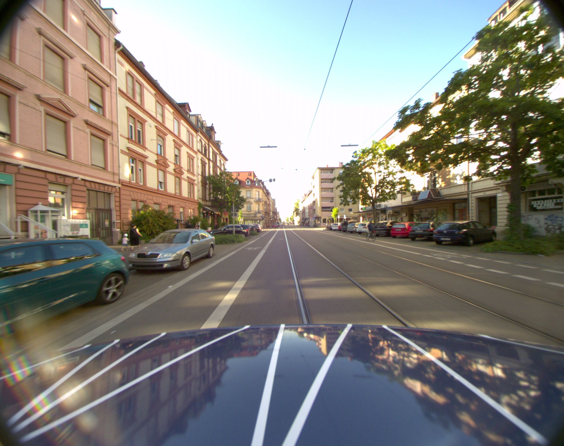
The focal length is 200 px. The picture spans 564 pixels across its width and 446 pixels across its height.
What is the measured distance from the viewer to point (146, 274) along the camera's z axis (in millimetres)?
6155

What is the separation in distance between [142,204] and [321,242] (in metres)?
16.2

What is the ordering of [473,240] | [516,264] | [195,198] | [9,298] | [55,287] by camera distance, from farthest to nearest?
[195,198] → [473,240] → [516,264] → [55,287] → [9,298]

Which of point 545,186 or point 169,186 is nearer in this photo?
point 545,186

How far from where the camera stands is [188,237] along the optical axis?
27.3ft

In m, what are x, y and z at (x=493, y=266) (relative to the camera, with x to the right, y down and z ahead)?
(7.69, 1.49, 7.24)

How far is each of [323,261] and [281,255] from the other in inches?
94.8

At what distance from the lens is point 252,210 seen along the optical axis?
194 feet

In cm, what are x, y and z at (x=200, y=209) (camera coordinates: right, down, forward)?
(-1225, -231, 2929)

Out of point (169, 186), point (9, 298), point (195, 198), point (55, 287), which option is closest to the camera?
point (9, 298)

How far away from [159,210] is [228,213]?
14.5 m

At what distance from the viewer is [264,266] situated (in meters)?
7.80

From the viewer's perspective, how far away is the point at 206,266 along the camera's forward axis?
337 inches

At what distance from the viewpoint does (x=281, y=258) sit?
9468mm

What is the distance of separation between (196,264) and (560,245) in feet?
52.9

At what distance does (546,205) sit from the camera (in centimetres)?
1340

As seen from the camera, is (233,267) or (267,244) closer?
(233,267)

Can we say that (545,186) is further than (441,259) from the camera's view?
Yes

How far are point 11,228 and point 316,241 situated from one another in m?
17.2

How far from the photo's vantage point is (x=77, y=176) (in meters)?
11.8

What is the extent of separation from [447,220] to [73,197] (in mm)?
31422

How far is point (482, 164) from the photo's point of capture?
1138 cm

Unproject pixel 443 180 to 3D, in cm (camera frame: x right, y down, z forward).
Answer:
(1749, -485, 2160)
